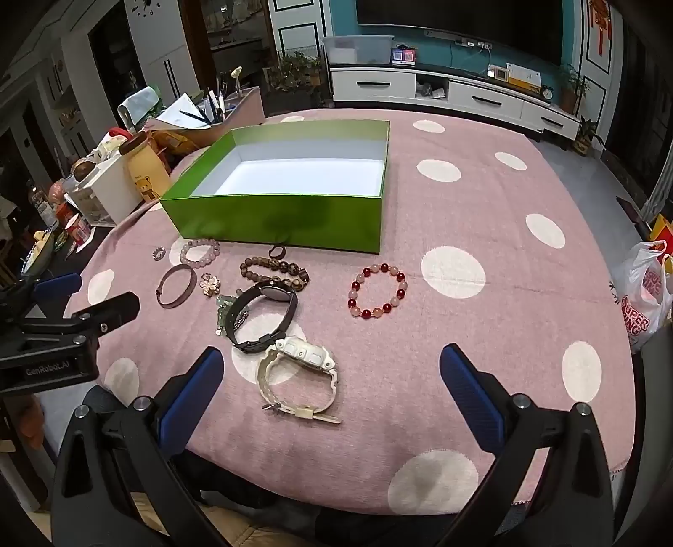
Query: How far are the small greenish charm seen at (x=223, y=309) and the white watch seen at (x=301, y=379) from each other? (in centimetres)
Result: Somewhere around 9.9 centimeters.
Query: Depth order question: does the small greenish charm seen at (x=223, y=309) come after the point at (x=152, y=111) going away from the camera? Yes or no?
Result: No.
Query: How far from the camera would you say the white watch seen at (x=301, y=379) is? (in centimetres)
Result: Looks like 20.2 centimeters.
Query: How far apart are the point at (x=464, y=302) and the point at (x=152, y=111) in real space, point to point? (in centimetres)
Result: I'd say 84.2 centimeters.
